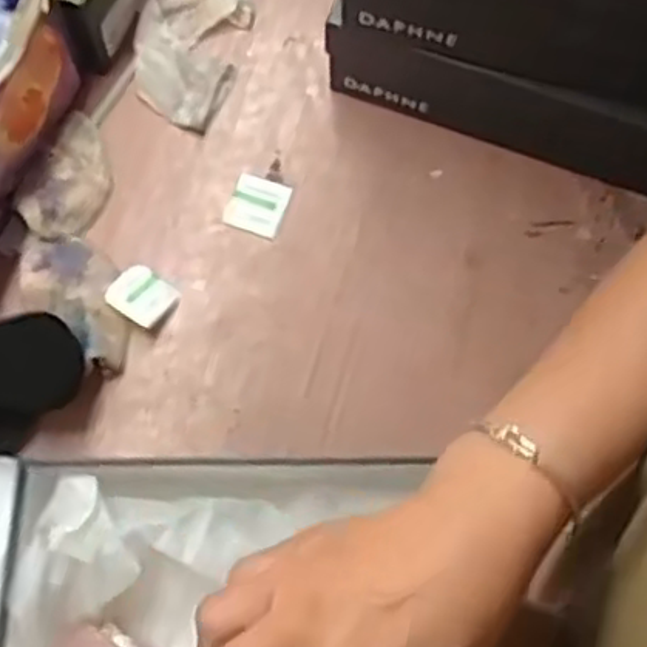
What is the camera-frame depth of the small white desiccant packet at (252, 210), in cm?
76.0
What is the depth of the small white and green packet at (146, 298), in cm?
72.2
